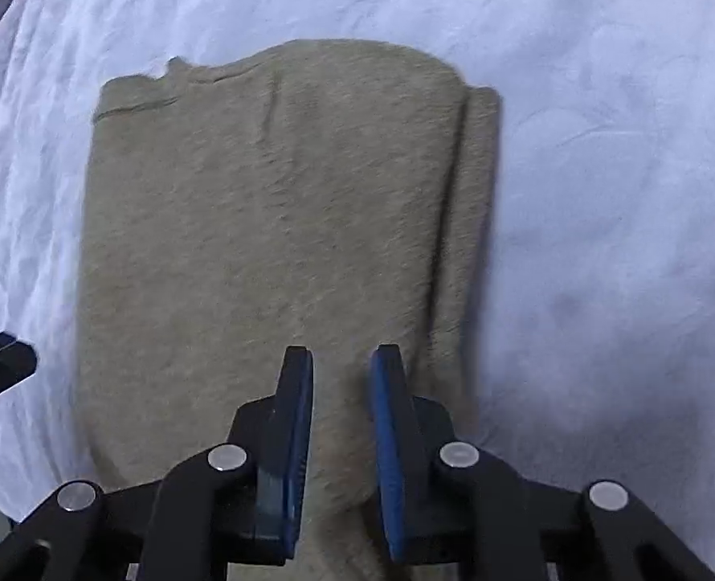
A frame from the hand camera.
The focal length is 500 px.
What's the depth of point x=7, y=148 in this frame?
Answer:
398 millimeters
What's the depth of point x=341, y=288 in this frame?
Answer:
189 millimeters
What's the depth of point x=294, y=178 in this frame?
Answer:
200 millimeters
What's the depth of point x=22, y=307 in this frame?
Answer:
373 millimeters
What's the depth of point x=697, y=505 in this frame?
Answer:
151 millimeters
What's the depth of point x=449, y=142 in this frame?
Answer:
182 millimeters
